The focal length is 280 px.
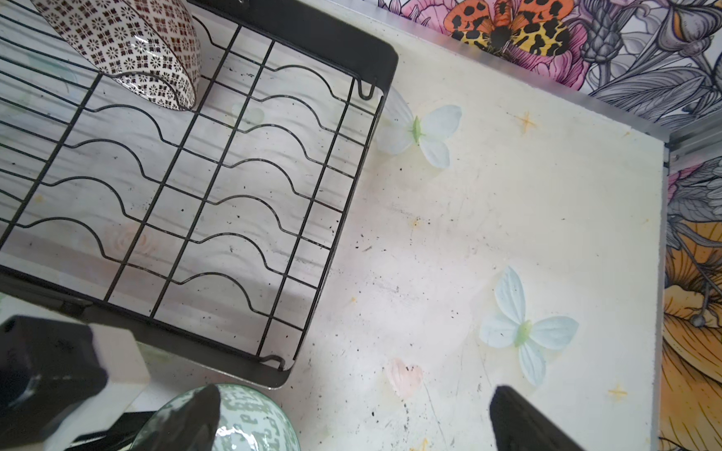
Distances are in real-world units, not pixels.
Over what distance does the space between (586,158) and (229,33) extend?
43.5cm

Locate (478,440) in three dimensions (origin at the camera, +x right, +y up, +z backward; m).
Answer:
(0.116, -0.198, -0.262)

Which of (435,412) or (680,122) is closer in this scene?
(435,412)

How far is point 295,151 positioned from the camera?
0.272 metres

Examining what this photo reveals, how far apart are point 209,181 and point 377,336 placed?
0.212 m

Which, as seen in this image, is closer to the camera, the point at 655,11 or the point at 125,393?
the point at 125,393

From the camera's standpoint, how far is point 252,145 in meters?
0.265

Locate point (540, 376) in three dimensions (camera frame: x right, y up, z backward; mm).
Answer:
(189, -150, -288)

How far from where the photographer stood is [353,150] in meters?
0.284

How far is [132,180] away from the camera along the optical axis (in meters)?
0.252

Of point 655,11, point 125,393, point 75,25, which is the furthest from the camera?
point 655,11

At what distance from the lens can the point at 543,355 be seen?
294 mm

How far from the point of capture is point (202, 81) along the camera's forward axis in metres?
0.272

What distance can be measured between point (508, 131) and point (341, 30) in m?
0.226

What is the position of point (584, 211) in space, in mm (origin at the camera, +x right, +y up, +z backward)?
(272, 15, -345)

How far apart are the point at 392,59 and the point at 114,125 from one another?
0.863ft

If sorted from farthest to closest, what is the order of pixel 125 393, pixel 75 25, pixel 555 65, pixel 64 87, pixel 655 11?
pixel 555 65 → pixel 655 11 → pixel 64 87 → pixel 75 25 → pixel 125 393

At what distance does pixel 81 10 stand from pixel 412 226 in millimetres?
330

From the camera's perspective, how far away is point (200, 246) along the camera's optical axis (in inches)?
9.84

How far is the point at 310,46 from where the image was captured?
283 mm

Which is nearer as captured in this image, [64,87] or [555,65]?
[64,87]

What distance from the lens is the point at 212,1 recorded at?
273 millimetres

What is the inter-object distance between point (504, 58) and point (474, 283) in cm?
30.2
